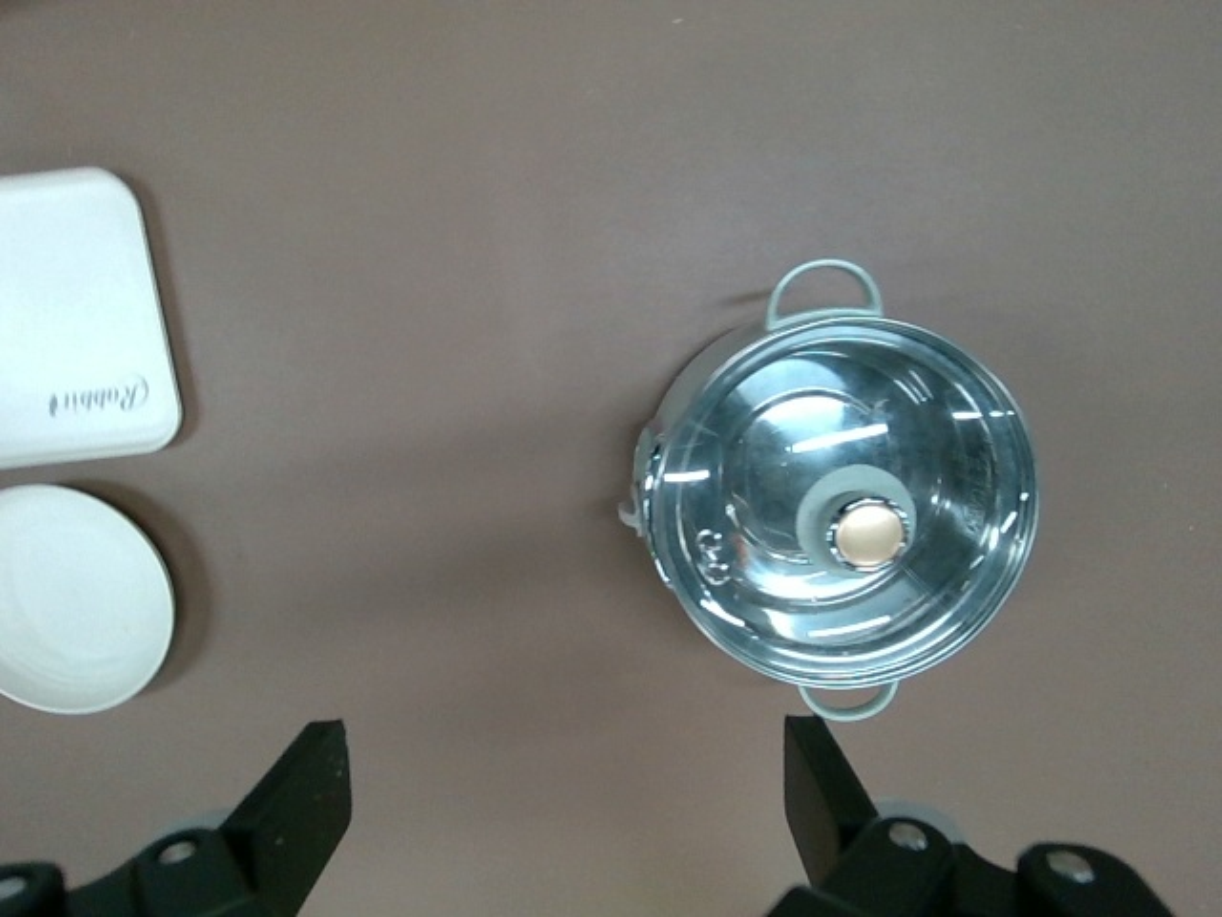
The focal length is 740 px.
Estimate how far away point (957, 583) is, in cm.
49.9
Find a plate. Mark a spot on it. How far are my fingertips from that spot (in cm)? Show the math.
Where the fingertips would meet: at (567, 730), depth ≈ 16.4 cm
Plate: at (77, 597), depth ≈ 63.3 cm
Ahead = object depth - fingertip depth = 63.3 - 16.4 = 46.9 cm
Right of the fingertips ≈ -45.5 cm
Down from the fingertips ≈ 5.7 cm
Total distance = sqrt(ahead^2 + right^2 + down^2) = sqrt(46.9^2 + (-45.5)^2 + 5.7^2) = 65.6 cm
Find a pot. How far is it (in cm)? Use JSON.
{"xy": [842, 501], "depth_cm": 42.3}
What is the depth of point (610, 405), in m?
0.589
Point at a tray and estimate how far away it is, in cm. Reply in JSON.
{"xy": [77, 316], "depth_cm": 59.0}
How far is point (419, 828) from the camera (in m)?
0.662
